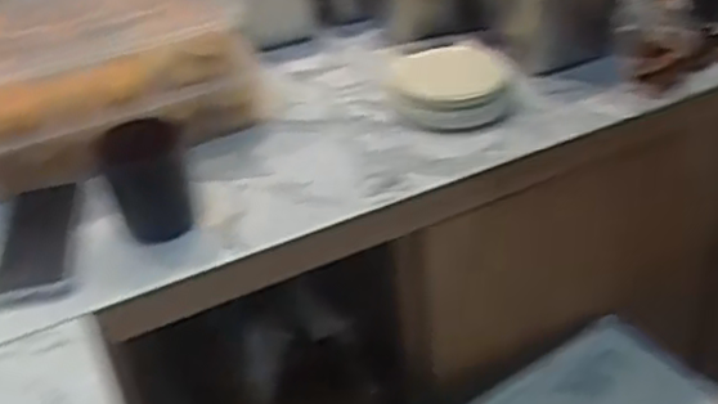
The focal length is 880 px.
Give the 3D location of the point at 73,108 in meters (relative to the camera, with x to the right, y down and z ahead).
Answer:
(-0.277, -0.091, 0.867)

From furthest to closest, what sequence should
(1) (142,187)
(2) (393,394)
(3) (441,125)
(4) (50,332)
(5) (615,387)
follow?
(2) (393,394)
(5) (615,387)
(3) (441,125)
(1) (142,187)
(4) (50,332)

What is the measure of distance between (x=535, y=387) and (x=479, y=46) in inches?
15.89

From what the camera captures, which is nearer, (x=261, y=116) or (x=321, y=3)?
(x=261, y=116)

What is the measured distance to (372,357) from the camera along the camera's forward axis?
3.735 feet

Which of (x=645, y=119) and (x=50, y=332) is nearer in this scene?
(x=50, y=332)

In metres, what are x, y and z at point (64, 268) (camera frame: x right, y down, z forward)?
(-0.283, 0.064, 0.857)

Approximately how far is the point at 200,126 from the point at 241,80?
75 millimetres

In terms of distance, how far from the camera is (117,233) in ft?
2.684

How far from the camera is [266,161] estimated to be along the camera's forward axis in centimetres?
90.0

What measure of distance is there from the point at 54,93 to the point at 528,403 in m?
0.610

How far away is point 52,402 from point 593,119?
1.901 feet

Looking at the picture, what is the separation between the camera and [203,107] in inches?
36.17

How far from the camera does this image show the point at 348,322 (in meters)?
1.118

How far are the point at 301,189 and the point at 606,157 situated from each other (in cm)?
32.7

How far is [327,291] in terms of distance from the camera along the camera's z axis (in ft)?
3.553

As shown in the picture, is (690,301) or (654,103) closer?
(654,103)

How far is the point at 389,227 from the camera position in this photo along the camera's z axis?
847mm

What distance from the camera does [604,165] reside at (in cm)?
92.5

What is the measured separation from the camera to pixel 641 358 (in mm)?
1036

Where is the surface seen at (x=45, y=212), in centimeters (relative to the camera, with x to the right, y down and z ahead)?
(-30.1, 1.1, 85.7)

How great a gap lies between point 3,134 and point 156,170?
160 millimetres

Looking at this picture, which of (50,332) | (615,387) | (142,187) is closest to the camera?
(50,332)
